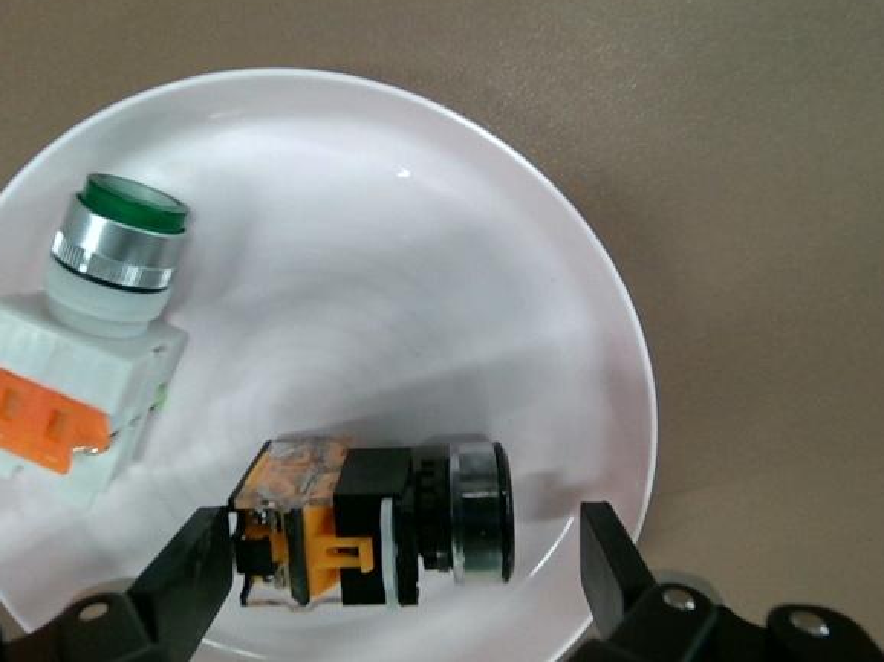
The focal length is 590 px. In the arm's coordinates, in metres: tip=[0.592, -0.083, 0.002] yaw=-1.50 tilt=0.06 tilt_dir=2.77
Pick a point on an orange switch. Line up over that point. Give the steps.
Orange switch: at (370, 526)
Going straight down, the gripper lands at: (404, 514)
Error right in the picture: about -0.005 m
Error up in the picture: about 0.010 m (measured parallel to the ground, though from here the point appears below the landing spot)
Picture right, in the arm's axes = (cos(yaw), sin(yaw)) = (cos(-1.50), sin(-1.50)) = (0.071, -0.997)
Picture up, in the arm's axes = (-sin(yaw), cos(yaw)) = (0.997, 0.071)
Move = error right * picture right + error up * picture up = -0.005 * (0.071, -0.997) + 0.010 * (0.997, 0.071) = (0.010, 0.006) m
New position = tip + move = (0.592, -0.083) + (0.010, 0.006) = (0.602, -0.077) m
Length of the move = sqrt(0.010^2 + 0.006^2) = 0.012 m
Lined up before moving (within 0.02 m)? 0.012 < 0.02, so yes
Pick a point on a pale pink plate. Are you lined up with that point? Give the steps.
Pale pink plate: at (380, 280)
Going straight down, the gripper lands at: (404, 514)
Error right in the picture: about -0.005 m
Error up in the picture: about 0.065 m
Picture right, in the arm's axes = (cos(yaw), sin(yaw)) = (cos(-1.50), sin(-1.50)) = (0.071, -0.997)
Picture up, in the arm's axes = (-sin(yaw), cos(yaw)) = (0.997, 0.071)
Move = error right * picture right + error up * picture up = -0.005 * (0.071, -0.997) + 0.065 * (0.997, 0.071) = (0.064, 0.010) m
New position = tip + move = (0.592, -0.083) + (0.064, 0.010) = (0.656, -0.073) m
Length of the move = sqrt(0.064^2 + 0.010^2) = 0.065 m
Lined up (within 0.02 m)? 0.065 >= 0.02, so no
